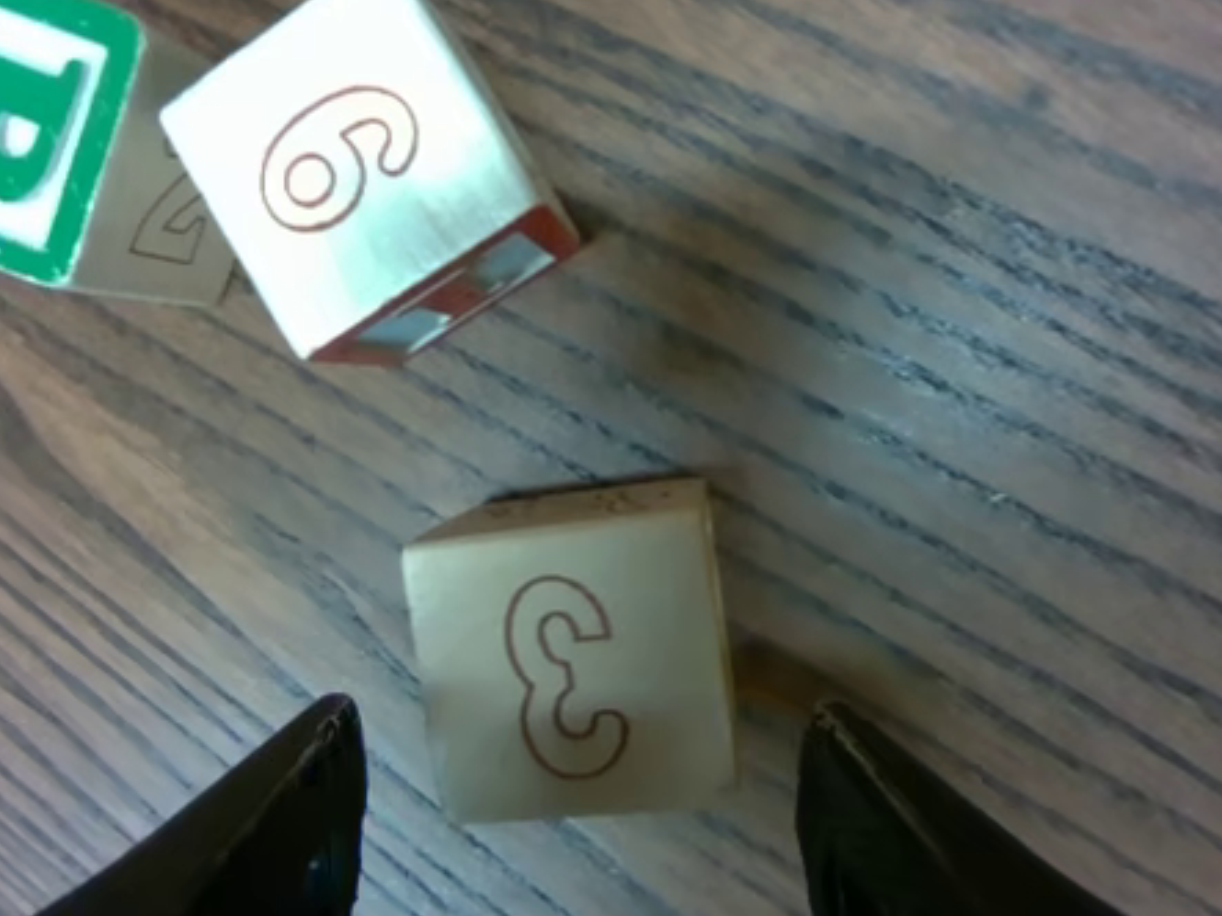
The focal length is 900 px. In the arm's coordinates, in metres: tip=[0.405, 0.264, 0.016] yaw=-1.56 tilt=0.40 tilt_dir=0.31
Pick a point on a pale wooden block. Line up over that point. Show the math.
Pale wooden block: at (564, 586)
Where the gripper would land: (574, 747)
Error right in the image: about 0.000 m
Error up in the image: about 0.019 m
Image right, in the arm's axes = (cos(yaw), sin(yaw)) = (cos(-1.56), sin(-1.56)) = (0.011, -1.000)
Image up, in the arm's axes = (-sin(yaw), cos(yaw)) = (1.000, 0.011)
Move = error right * image right + error up * image up = 0.000 * (0.011, -1.000) + 0.019 * (1.000, 0.011) = (0.019, 0.000) m
Goal = tip + move = (0.405, 0.264) + (0.019, 0.000) = (0.424, 0.264) m
Distance to move = sqrt(0.019^2 + 0.000^2) = 0.019 m
Lined up before moving (within 0.02 m)? 0.019 < 0.02, so yes
